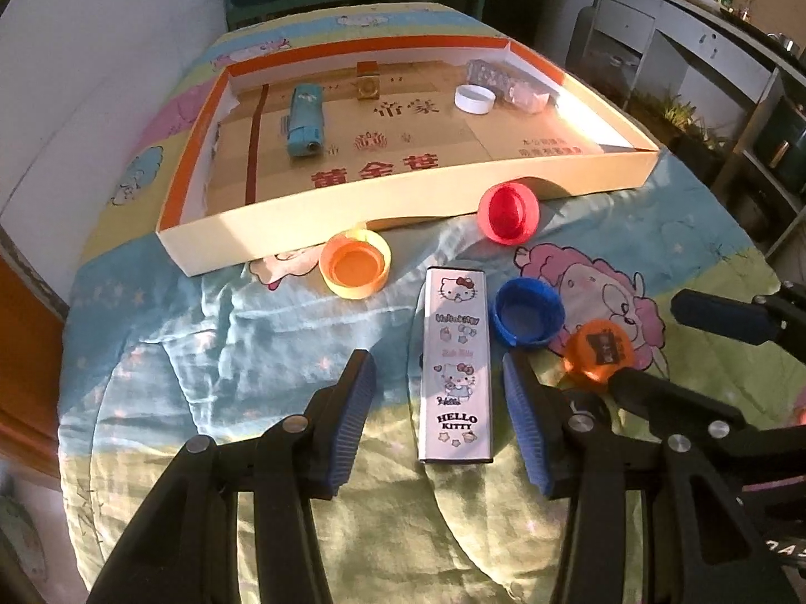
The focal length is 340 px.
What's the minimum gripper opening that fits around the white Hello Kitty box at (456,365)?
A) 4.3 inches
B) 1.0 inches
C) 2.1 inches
B) 1.0 inches
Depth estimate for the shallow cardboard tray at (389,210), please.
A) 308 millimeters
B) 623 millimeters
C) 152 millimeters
C) 152 millimeters
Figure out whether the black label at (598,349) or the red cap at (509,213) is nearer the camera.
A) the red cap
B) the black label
B) the black label
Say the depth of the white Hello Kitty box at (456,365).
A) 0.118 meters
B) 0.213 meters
A) 0.118 meters
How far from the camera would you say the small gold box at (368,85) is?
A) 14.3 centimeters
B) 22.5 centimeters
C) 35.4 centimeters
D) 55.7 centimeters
B) 22.5 centimeters
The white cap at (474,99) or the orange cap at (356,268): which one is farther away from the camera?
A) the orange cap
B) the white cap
B) the white cap
